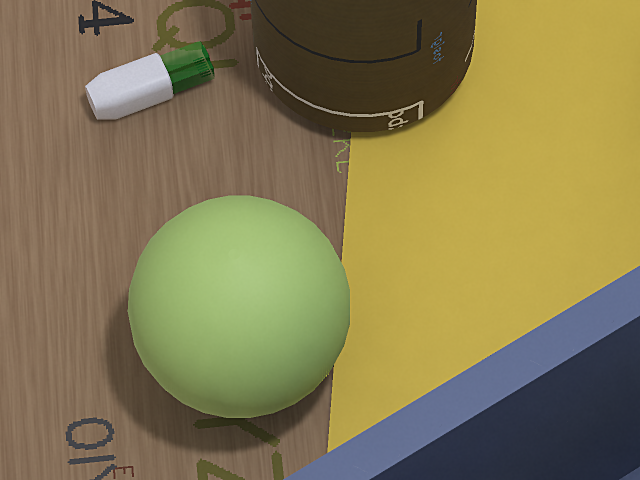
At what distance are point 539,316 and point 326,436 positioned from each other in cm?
7.8

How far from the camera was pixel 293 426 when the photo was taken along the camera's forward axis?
755 mm

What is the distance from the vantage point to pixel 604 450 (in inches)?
27.89

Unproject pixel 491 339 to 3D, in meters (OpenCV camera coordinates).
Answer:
(0.053, 0.031, 0.766)

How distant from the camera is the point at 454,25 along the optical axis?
764mm

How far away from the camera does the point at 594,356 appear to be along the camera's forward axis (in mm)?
640

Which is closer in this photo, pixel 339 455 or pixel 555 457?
pixel 339 455

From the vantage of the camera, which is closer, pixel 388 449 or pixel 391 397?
pixel 388 449

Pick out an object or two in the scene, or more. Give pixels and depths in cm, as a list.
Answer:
- ball [239,306]: 70.4 cm

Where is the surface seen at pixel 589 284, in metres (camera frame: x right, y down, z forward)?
(0.085, 0.014, 0.775)

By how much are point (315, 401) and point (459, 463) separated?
121 millimetres

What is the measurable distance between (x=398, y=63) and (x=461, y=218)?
58 millimetres

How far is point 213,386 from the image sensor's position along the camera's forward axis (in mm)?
714

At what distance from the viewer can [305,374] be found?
719 mm

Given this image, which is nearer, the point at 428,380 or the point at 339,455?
the point at 339,455

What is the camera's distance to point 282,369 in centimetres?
71.2

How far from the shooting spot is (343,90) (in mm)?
774

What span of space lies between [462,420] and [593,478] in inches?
4.48
